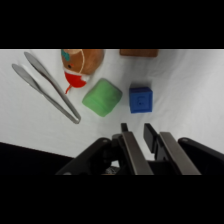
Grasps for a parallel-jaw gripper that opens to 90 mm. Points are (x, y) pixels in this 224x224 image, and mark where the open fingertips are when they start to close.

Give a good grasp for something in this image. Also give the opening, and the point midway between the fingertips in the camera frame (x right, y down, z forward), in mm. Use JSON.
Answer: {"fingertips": [[125, 99], [153, 98]], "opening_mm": 77, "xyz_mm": [76, -40, 338]}

